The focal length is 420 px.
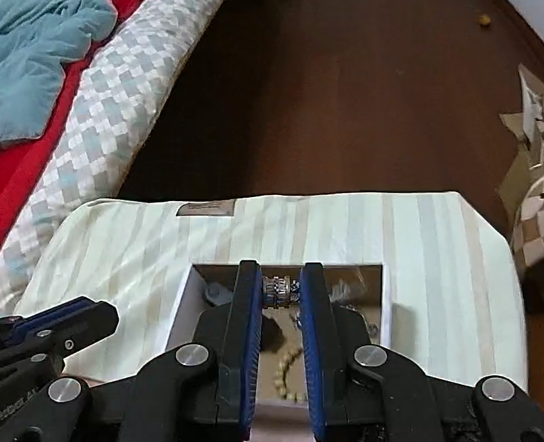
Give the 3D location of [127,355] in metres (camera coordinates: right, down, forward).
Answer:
(-0.152, 0.145, 0.406)

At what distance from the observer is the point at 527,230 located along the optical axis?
59.3 cm

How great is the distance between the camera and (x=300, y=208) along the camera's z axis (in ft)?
1.535

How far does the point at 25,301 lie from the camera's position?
0.485 meters

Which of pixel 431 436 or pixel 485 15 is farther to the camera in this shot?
pixel 485 15

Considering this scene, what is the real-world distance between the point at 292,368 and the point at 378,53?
4.394 ft

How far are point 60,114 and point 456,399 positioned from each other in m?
0.811

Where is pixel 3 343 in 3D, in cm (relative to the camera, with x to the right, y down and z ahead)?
(-13.5, 6.7, 17.3)

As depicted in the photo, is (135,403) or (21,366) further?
(21,366)

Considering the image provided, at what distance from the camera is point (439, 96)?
1.182 m

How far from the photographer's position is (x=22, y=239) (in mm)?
536

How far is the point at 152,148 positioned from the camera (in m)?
1.388

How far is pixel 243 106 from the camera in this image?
4.609ft

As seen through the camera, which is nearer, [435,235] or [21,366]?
[21,366]

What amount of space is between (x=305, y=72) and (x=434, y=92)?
48.4 centimetres

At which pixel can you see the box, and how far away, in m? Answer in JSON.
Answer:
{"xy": [384, 304], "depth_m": 0.299}

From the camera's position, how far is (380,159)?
1.089 m

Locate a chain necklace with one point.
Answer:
(280, 290)

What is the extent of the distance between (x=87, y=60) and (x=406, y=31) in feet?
3.960
